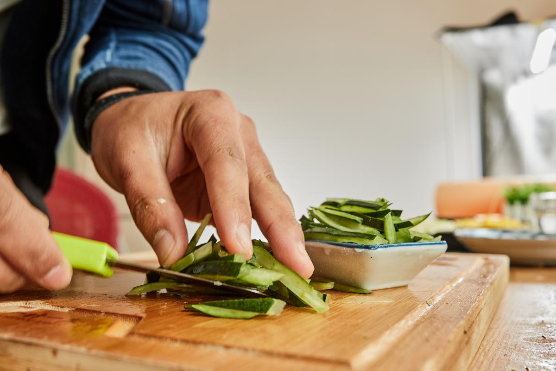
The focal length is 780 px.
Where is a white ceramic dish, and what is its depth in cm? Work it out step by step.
Position in the image: (372, 262)
Edge pixels: (313, 262), (445, 250)
Size in the image = sqrt((445 - 313)**2 + (262 - 250)**2) = 133 px
True size ~ 9.1 cm
Depth = focal length * true size / size in the image = 780 * 9.1 / 133 = 53.4 cm
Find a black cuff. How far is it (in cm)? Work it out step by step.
Position in the image: (104, 86)
Edge pixels: (74, 117), (145, 70)
Size in the image = sqrt((145 - 74)**2 + (117 - 70)**2) = 85 px
True size ~ 7.4 cm
Depth = focal length * true size / size in the image = 780 * 7.4 / 85 = 67.9 cm
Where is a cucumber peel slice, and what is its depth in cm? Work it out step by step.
Position in the image: (250, 305)
Edge pixels: (184, 306), (284, 305)
Size in the image = sqrt((284 - 184)**2 + (306 - 305)**2) = 100 px
True size ~ 5.8 cm
Depth = focal length * true size / size in the image = 780 * 5.8 / 100 = 45.2 cm
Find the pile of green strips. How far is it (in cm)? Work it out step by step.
Position in the image: (236, 276)
Edge pixels: (147, 274), (327, 296)
Size in the image = sqrt((327 - 147)**2 + (296 - 274)**2) = 181 px
True size ~ 11.3 cm
Depth = focal length * true size / size in the image = 780 * 11.3 / 181 = 48.7 cm
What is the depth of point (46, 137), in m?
0.77
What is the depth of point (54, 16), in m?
0.74
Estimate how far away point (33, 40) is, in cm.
74.6
